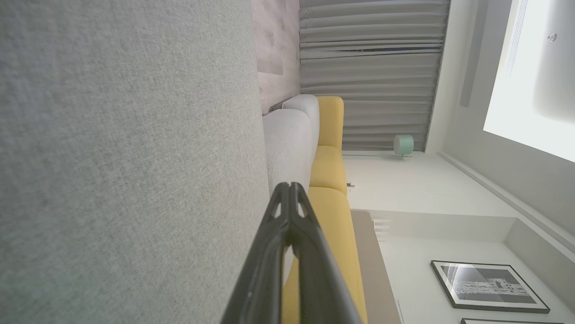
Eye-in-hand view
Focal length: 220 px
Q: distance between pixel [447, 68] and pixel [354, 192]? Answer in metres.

2.42

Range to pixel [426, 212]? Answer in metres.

1.92

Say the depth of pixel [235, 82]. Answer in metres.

0.26

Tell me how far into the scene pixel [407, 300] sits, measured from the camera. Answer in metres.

1.43

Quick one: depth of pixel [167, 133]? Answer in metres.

0.15

